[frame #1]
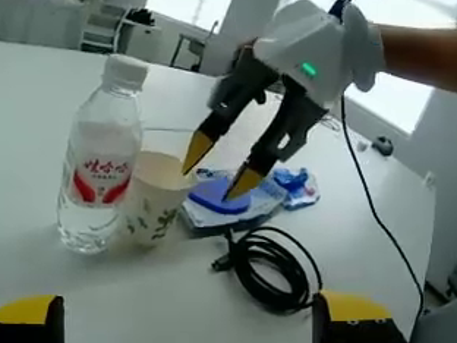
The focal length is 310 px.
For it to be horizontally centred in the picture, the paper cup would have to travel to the right.
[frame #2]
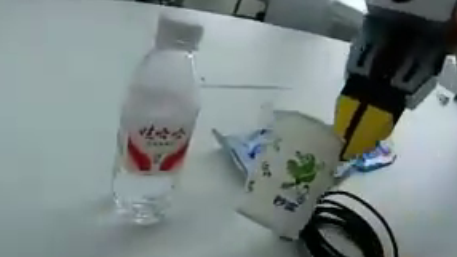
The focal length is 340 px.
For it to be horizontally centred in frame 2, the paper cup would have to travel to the left.
